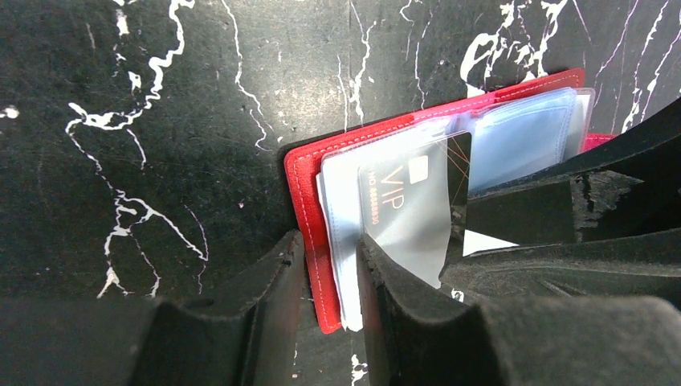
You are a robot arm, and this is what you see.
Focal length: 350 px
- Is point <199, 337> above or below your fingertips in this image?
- Below.
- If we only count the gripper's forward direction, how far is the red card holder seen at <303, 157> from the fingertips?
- 14 mm.
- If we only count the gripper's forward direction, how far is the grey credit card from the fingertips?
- 20 mm.
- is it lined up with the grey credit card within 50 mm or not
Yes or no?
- Yes.
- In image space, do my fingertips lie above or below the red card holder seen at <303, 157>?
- Below.
